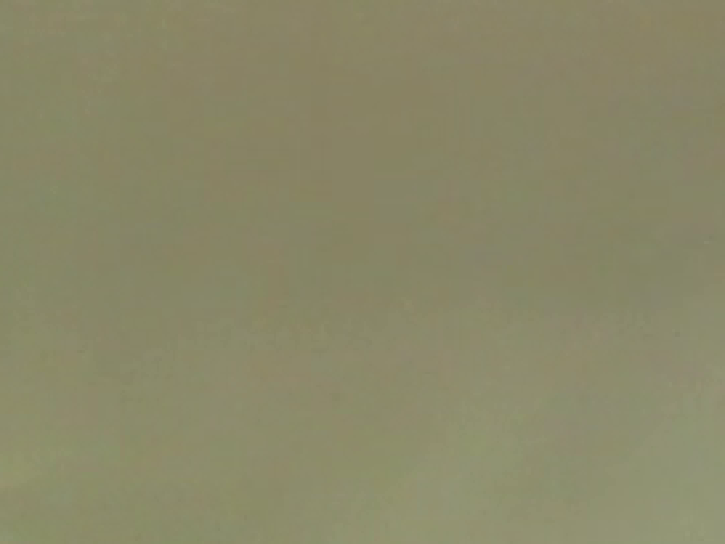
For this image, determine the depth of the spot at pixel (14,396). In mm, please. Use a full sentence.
In this image, the depth of the spot at pixel (14,396) is roughly 131 mm.
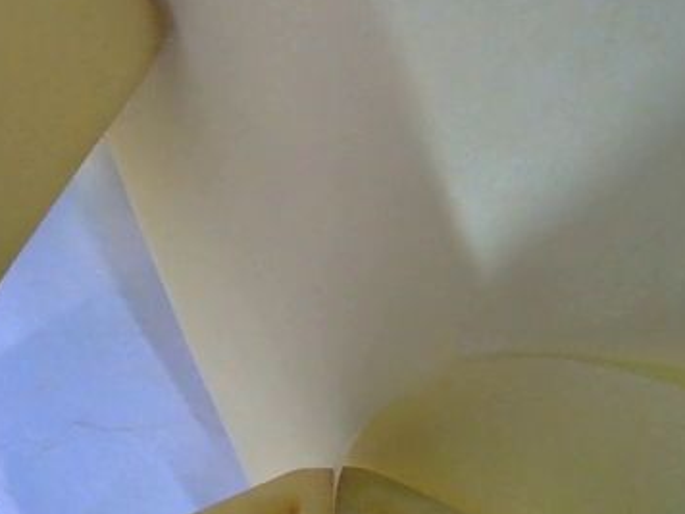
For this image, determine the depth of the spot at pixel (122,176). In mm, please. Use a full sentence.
In this image, the depth of the spot at pixel (122,176) is roughly 100 mm.
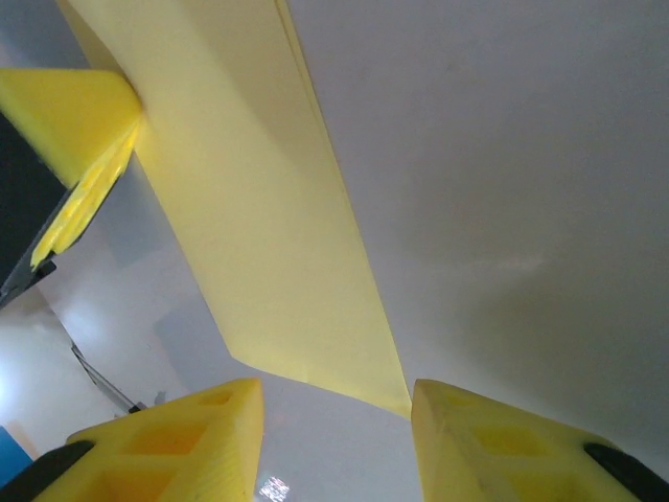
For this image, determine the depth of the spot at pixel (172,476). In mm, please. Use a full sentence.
In this image, the depth of the spot at pixel (172,476) is roughly 57 mm.
